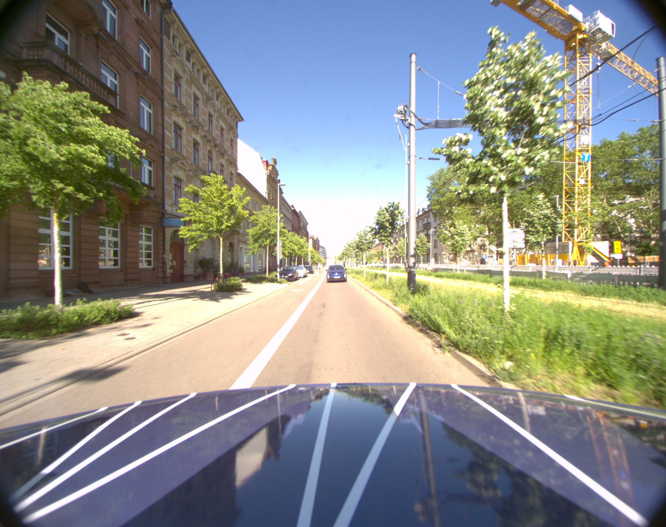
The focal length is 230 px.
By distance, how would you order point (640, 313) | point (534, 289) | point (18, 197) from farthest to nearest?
point (534, 289)
point (640, 313)
point (18, 197)

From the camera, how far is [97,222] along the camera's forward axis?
11.6m

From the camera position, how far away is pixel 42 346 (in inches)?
193

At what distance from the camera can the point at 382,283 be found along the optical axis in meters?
13.4

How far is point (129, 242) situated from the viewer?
1315 centimetres

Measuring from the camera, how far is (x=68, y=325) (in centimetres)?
536

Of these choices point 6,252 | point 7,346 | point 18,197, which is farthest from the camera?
point 6,252

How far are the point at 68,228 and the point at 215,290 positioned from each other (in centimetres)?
657

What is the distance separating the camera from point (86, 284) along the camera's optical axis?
10.8 m

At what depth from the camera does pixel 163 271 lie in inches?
618

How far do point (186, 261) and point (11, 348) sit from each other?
14.8 m

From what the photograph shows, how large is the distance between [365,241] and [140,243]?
1813 cm

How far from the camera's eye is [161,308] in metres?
8.64

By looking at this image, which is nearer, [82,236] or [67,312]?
[67,312]

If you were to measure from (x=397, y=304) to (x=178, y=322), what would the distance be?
6756 mm

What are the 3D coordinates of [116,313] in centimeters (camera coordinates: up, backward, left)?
(-135, -670, 624)

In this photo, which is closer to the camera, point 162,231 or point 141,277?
point 141,277

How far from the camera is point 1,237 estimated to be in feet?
26.9

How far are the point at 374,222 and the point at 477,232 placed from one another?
39.0 meters

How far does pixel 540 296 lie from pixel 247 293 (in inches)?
597

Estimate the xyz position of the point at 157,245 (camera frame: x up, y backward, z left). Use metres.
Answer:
(1.36, -15.28, 11.53)

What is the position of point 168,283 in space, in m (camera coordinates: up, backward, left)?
(-1.17, -16.18, 11.46)

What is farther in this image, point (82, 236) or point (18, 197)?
point (82, 236)
